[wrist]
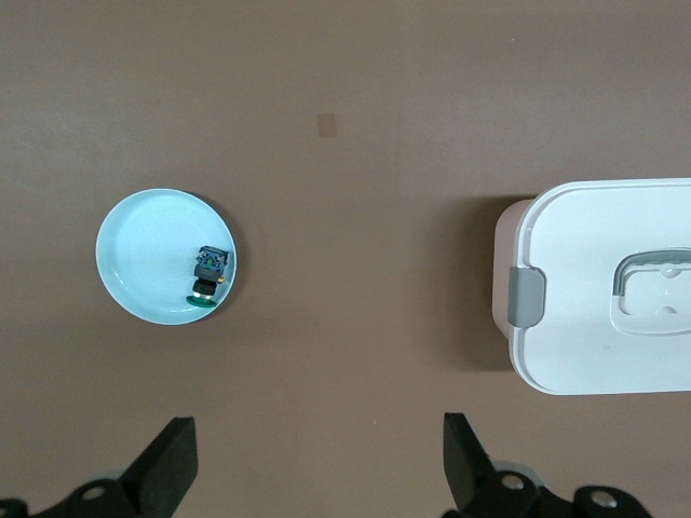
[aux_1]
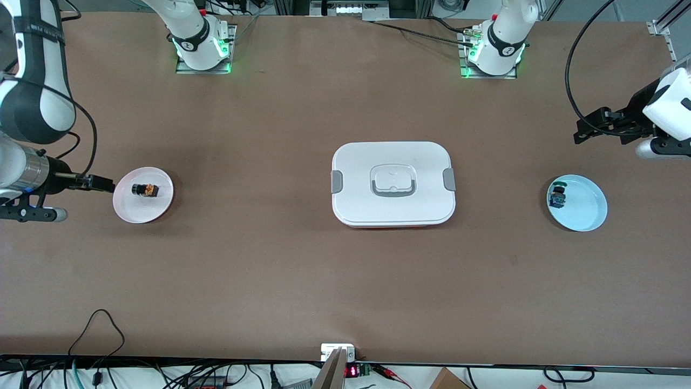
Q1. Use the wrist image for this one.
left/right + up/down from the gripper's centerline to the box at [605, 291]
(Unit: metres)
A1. Right 0.287 meters and up 0.007 meters

